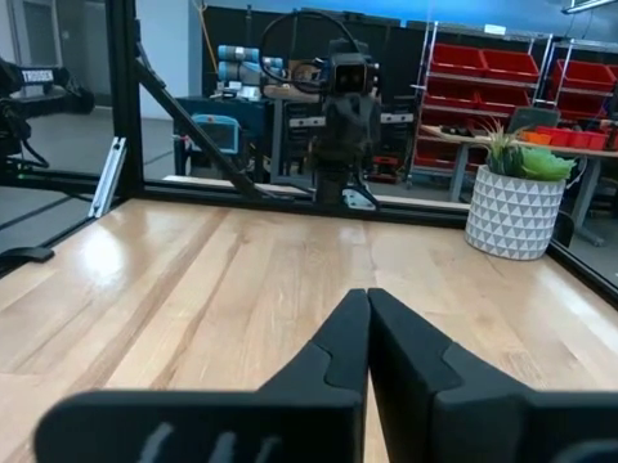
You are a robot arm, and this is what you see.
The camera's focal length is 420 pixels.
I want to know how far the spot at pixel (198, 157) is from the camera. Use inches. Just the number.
118.8
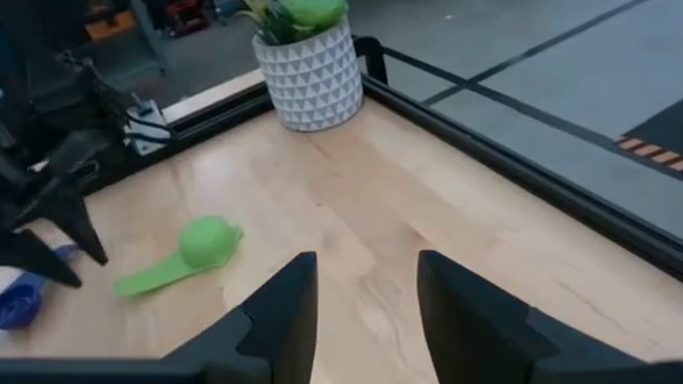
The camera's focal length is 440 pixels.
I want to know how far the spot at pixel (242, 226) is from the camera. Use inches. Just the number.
19.0
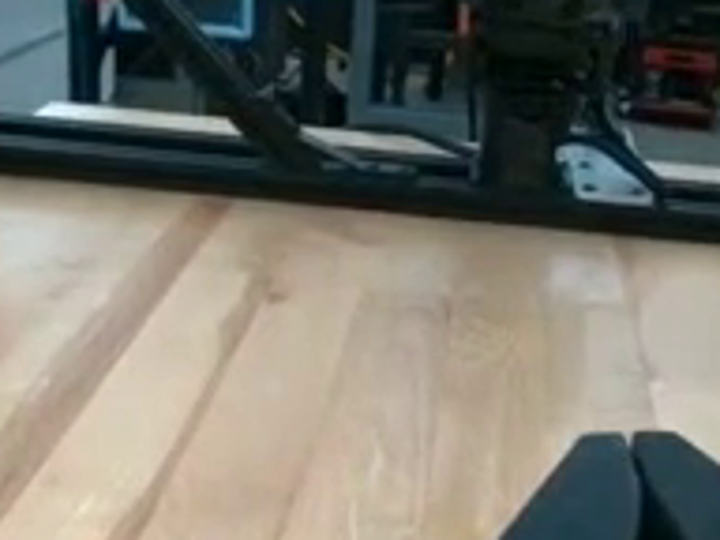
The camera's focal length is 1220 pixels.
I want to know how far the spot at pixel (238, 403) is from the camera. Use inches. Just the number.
20.0
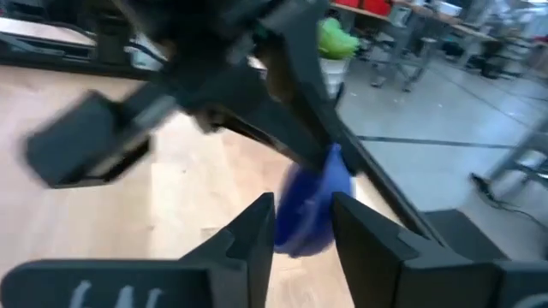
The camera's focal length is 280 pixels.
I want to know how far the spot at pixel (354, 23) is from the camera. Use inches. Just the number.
136.4
